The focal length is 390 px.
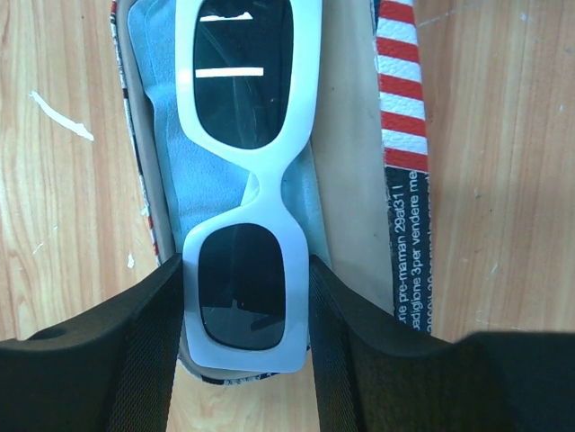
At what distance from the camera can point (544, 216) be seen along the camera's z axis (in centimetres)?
15.7

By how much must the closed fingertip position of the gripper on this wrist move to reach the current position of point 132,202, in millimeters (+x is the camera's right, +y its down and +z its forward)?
(-55, -25, 23)

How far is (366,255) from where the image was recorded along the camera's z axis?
0.422 ft

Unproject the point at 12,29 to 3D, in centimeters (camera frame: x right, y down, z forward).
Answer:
(-11.9, -8.1, 15.8)

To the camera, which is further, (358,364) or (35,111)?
(35,111)

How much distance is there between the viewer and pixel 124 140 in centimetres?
16.5

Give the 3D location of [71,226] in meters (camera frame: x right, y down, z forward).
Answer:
(-0.103, 0.005, 0.177)

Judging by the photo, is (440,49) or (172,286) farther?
(440,49)

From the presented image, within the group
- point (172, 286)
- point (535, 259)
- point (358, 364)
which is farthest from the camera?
point (535, 259)

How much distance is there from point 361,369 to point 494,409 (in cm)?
3.1

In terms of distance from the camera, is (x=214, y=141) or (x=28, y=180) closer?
(x=214, y=141)

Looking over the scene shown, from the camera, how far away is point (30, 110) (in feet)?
0.544

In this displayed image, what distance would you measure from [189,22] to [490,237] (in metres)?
0.138

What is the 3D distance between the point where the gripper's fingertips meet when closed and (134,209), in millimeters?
63

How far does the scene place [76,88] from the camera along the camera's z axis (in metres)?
0.162

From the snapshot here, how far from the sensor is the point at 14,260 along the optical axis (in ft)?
0.607

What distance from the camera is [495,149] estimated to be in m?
0.153

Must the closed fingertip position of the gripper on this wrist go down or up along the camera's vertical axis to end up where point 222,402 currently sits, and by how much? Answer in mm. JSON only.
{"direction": "down", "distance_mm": 75}

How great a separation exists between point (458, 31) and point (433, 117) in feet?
0.102

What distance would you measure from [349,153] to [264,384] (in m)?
0.123

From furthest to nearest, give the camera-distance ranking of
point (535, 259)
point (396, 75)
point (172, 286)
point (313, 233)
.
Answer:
point (535, 259)
point (313, 233)
point (172, 286)
point (396, 75)

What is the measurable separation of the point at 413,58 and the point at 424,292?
5.8 centimetres

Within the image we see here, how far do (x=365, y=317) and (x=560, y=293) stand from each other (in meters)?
0.120

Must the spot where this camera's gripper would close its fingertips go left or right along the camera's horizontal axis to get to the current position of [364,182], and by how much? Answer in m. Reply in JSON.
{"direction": "right", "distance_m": 0.040}

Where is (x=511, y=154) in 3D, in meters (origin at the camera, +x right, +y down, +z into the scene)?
(0.085, -0.024, 0.153)

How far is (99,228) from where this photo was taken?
6.94 inches

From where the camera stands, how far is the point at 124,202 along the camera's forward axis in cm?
17.2
